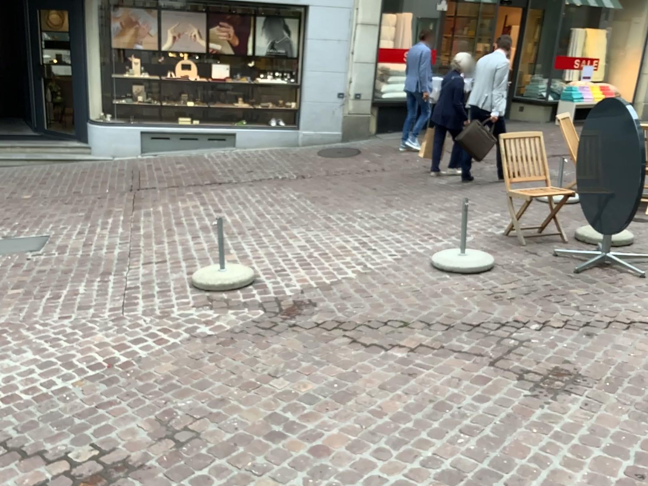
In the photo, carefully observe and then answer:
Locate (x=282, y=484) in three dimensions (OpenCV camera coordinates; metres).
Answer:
(-0.15, 0.89, 2.39)

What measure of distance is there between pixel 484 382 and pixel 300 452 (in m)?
1.06

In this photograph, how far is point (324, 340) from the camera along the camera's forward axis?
3724 mm

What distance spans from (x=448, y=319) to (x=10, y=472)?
2.55 m

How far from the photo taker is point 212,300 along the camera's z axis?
4.38 meters

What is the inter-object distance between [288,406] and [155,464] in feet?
2.22

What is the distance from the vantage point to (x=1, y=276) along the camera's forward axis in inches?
192

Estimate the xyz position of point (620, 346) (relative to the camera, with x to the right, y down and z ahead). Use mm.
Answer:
(1614, 564, 3615)

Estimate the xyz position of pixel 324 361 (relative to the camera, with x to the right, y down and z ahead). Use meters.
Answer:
(0.00, 0.63, 3.45)

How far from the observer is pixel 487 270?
4.89 m

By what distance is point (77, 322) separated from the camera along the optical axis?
403 centimetres

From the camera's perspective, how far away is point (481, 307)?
13.9ft

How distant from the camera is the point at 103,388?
3167 mm

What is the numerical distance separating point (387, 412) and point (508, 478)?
0.63 m

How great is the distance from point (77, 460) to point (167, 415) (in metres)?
0.46

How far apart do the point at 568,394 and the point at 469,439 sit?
663mm

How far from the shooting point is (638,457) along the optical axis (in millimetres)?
2579

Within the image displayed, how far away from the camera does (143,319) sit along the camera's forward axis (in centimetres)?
407
